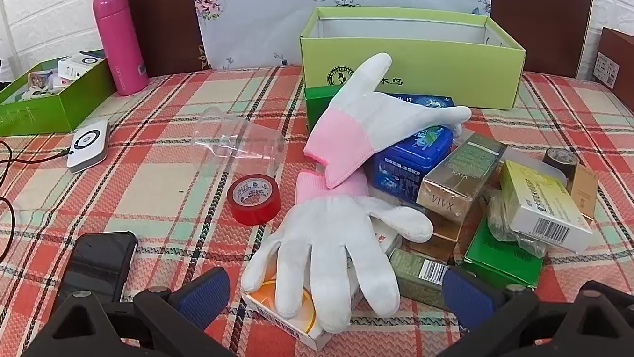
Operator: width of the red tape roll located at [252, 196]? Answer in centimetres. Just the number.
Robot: 4.5
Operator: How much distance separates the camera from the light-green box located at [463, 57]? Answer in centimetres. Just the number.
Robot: 37.5
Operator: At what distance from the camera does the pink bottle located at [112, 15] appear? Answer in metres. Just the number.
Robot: 0.428
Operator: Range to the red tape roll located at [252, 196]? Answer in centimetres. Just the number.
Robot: 29.5
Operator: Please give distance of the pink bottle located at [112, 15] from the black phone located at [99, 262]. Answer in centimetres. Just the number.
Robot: 41.6
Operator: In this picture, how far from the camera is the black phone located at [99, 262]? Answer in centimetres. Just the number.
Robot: 24.8
